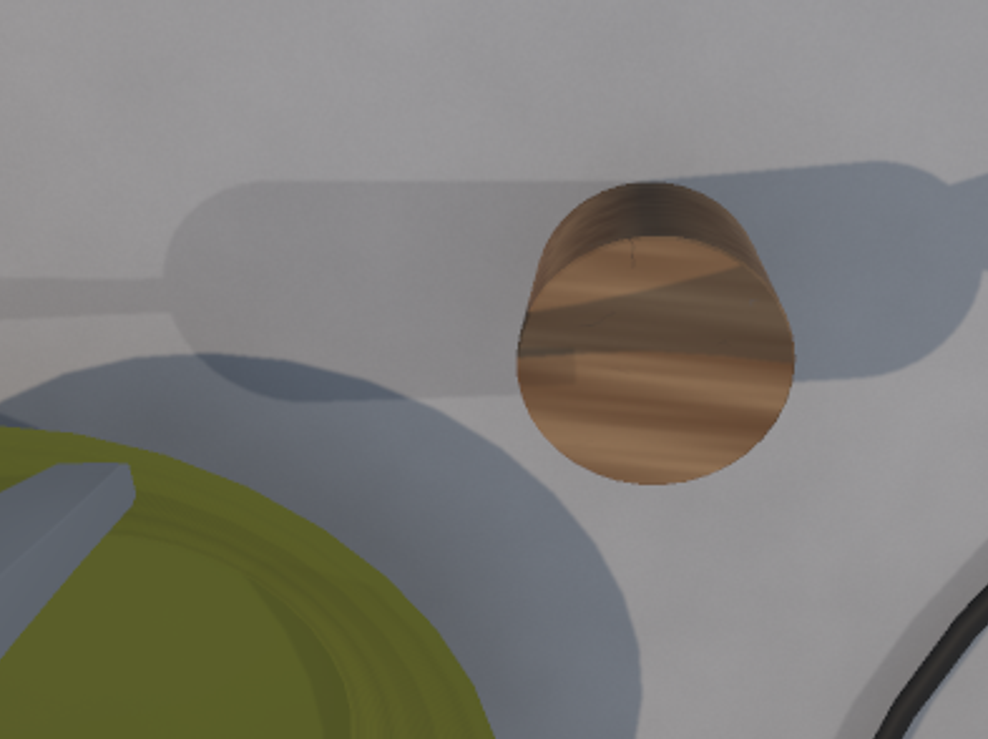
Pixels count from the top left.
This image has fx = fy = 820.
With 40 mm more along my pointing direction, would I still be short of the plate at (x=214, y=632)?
yes
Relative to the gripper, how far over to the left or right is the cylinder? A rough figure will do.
right by 4 mm
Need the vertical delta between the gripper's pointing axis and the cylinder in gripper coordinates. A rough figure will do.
up by 3 mm
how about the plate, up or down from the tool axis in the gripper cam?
down
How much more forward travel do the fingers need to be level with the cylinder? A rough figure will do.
29 mm
